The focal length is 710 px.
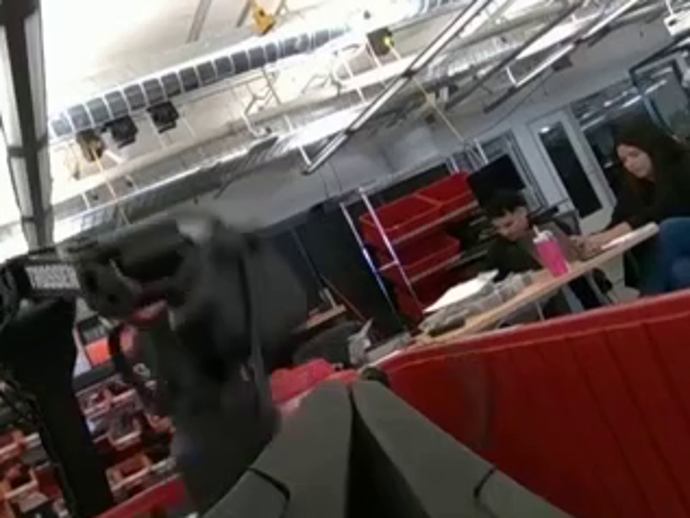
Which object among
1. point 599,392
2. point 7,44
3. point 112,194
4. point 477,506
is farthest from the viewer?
point 112,194

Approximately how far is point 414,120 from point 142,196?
2.002 m

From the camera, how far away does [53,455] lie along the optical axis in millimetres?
655

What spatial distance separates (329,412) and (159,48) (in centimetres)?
406.9

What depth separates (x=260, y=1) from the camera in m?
3.931

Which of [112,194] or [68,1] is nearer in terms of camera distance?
[68,1]

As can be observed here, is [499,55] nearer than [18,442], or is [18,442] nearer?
[18,442]

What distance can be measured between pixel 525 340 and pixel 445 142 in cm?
473.2

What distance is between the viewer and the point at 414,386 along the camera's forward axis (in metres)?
0.697

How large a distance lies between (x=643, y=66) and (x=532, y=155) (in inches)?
38.74

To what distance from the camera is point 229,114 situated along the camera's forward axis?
4.720 m

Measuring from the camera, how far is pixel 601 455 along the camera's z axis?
50.1 cm

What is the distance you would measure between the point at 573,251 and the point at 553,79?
262.6 cm

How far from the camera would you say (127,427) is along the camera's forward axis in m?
2.226

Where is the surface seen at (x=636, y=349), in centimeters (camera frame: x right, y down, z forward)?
(17.5, 5.5, 44.2)

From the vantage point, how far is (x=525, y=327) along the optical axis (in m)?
0.538

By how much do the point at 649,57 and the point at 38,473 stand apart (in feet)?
15.694

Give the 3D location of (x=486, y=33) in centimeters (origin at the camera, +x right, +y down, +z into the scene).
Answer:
(96.7, -156.6, 508.9)

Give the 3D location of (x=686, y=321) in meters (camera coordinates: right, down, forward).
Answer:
(0.187, 0.035, 0.405)

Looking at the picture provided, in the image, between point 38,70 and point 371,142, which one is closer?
point 38,70

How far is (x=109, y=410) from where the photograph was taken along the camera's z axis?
2.237 m

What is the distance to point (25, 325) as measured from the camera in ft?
2.073

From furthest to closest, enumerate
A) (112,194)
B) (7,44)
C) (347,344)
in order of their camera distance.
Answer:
(112,194) > (347,344) > (7,44)
